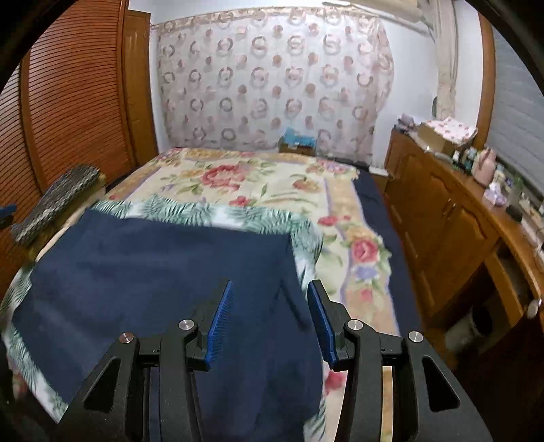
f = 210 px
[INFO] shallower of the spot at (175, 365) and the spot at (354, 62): spot at (175, 365)
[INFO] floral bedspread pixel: (255, 180)
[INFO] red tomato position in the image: not in this picture
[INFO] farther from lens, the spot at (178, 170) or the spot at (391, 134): spot at (391, 134)
